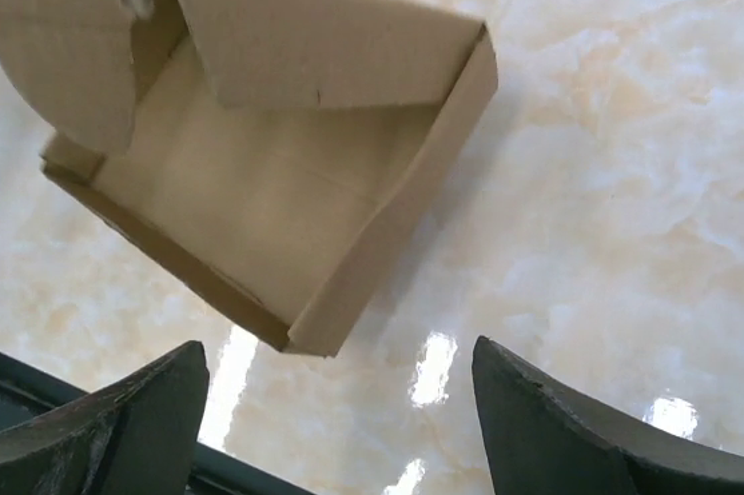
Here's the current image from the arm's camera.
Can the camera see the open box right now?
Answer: yes
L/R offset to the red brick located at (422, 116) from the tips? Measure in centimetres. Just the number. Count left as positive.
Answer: not in the image
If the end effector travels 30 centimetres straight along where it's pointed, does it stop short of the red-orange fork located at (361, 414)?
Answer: not found
